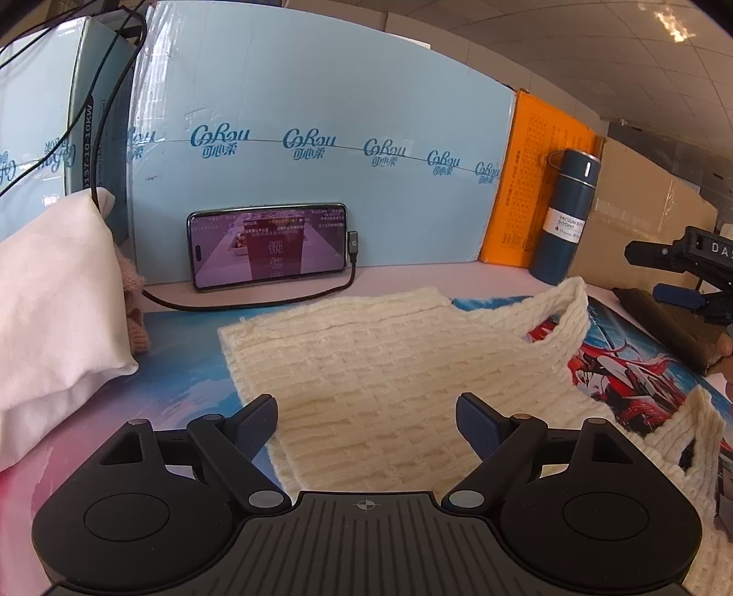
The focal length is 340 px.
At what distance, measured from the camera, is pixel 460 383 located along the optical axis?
0.212m

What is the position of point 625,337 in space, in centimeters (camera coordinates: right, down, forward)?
(34.3, 2.8, 36.0)

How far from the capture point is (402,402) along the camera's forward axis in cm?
18.8

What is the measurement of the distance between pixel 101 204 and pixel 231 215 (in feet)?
0.404

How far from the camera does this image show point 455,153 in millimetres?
384

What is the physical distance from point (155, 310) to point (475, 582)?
286 millimetres

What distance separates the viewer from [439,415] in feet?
0.602

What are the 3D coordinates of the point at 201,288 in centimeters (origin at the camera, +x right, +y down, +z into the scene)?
(-15.3, -2.6, 28.9)

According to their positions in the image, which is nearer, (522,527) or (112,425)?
(522,527)

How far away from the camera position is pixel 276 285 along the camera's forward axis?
12.79 inches

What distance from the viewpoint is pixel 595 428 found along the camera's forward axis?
0.080 meters

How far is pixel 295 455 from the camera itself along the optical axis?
14.5 centimetres

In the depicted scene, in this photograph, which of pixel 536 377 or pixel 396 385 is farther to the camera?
pixel 536 377

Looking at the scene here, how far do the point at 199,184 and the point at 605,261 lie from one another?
0.653 meters

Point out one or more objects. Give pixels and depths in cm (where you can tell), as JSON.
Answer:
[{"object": "blue box", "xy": [321, 151], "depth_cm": 30.4}, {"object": "printed desk mat", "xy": [609, 366], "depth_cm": 28.5}, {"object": "cream cable-knit vest", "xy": [375, 366]}, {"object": "folded white cloth", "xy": [49, 292]}, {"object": "phone", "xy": [268, 245], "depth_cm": 31.1}]

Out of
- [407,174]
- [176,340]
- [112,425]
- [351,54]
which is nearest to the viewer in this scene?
[112,425]

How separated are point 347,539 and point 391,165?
36.5 centimetres

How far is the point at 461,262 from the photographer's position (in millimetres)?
493
